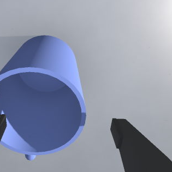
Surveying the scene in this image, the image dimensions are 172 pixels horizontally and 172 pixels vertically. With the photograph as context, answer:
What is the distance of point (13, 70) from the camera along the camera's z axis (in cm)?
10.3

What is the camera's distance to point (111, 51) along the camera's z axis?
0.207m

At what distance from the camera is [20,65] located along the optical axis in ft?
0.350

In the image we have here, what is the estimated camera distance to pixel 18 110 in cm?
16.4

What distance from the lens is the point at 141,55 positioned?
21.4 centimetres

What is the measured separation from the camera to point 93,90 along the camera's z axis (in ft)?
0.746

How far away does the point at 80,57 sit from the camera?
0.206 meters

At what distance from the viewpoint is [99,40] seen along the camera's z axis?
0.200 m
